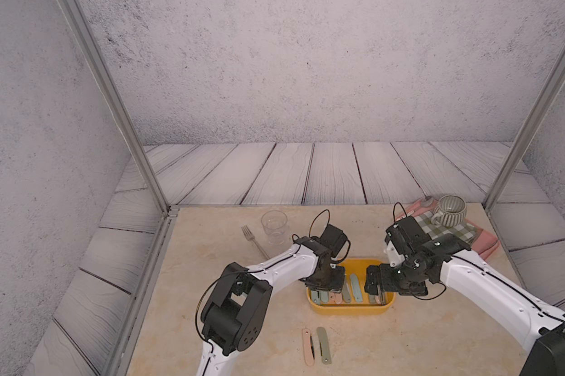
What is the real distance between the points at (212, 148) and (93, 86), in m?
0.35
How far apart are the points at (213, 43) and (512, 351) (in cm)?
110.0
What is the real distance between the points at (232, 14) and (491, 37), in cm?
63.7
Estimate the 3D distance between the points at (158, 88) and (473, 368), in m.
1.12
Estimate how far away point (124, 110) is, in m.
0.98
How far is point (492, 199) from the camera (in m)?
1.22
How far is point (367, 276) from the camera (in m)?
0.79
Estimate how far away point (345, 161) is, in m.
1.14
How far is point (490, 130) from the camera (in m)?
1.04
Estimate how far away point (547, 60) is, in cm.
89.0
